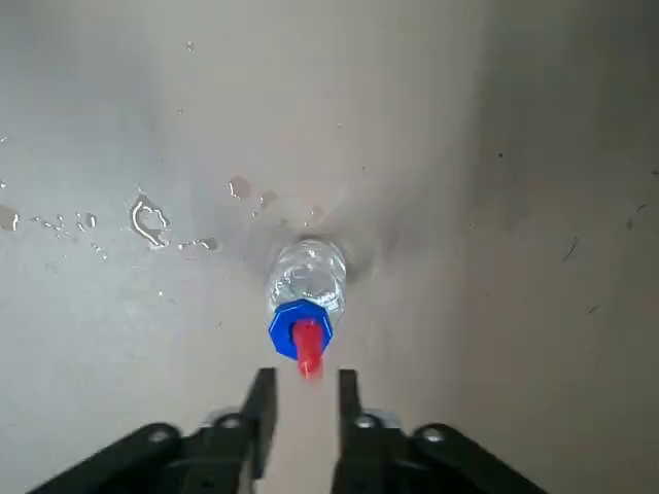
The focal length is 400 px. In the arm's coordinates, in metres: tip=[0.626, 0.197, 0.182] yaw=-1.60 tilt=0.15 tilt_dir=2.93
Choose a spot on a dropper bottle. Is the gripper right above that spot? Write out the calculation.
Dropper bottle: pixel (308, 277)
Going straight down, the gripper lands at: (319, 310)
Gap right in the image: about -0.010 m
Gap up in the image: about 0.006 m
Image right, in the arm's axes = (cos(yaw), sin(yaw)) = (cos(-1.60), sin(-1.60)) = (-0.029, -1.000)
Image up, in the arm's axes = (-sin(yaw), cos(yaw)) = (1.000, -0.029)
Move = gap right * image right + gap up * image up = -0.010 * (-0.029, -1.000) + 0.006 * (1.000, -0.029) = (0.006, 0.010) m
Target = tip + move = (0.626, 0.197) + (0.006, 0.010) = (0.632, 0.207) m
Length of the move = sqrt(0.006^2 + 0.010^2) = 0.012 m
Lined up (within 0.02 m)? 0.012 < 0.02, so yes
